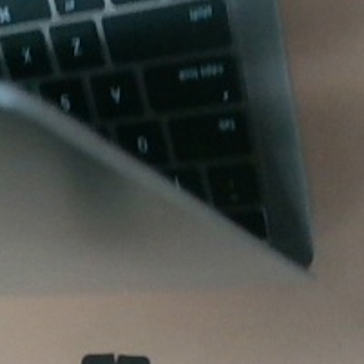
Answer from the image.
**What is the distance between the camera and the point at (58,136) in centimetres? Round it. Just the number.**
18

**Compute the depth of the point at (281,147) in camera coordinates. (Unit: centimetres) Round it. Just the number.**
23

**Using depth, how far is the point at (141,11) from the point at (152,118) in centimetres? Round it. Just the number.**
4

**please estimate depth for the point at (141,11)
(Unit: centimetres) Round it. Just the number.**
22

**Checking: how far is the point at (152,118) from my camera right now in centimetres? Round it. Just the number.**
24

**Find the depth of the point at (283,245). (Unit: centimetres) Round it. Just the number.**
25

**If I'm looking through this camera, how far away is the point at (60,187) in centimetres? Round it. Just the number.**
21

